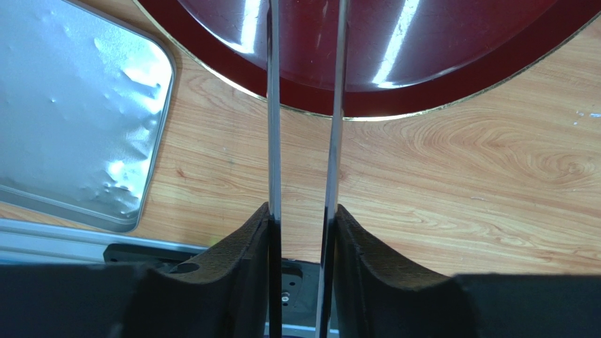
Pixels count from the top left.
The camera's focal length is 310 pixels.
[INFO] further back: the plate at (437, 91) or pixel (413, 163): pixel (413, 163)
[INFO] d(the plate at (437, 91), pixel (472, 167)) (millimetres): 92
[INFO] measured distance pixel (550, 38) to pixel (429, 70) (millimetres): 66
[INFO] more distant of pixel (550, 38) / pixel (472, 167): pixel (472, 167)
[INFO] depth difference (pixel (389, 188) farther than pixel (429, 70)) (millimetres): 64
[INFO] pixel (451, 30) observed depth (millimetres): 191
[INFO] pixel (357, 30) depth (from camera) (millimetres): 191
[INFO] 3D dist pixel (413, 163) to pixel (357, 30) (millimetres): 117
